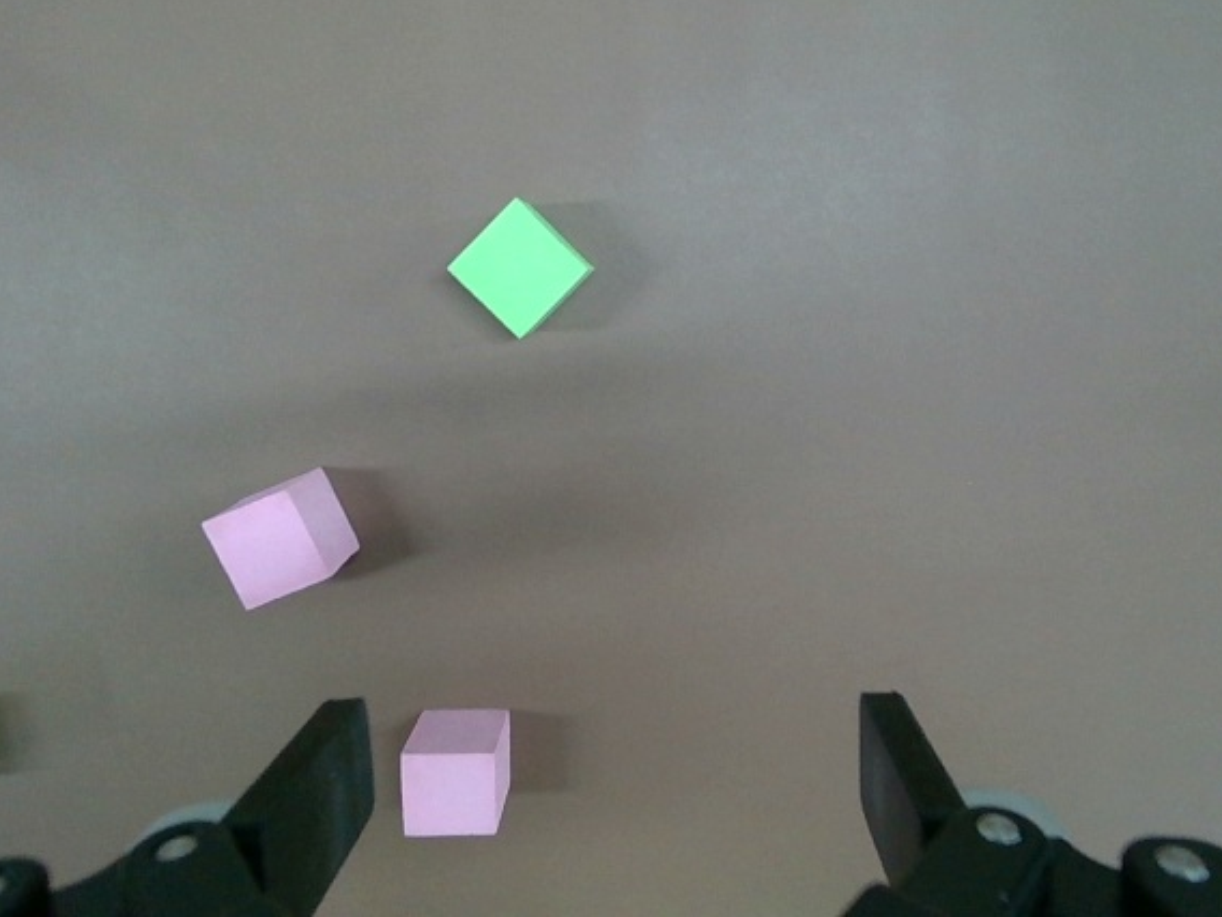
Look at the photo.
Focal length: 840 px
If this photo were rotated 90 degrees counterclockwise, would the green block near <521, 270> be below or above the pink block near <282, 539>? above
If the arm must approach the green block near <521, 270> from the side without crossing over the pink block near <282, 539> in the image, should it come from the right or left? right
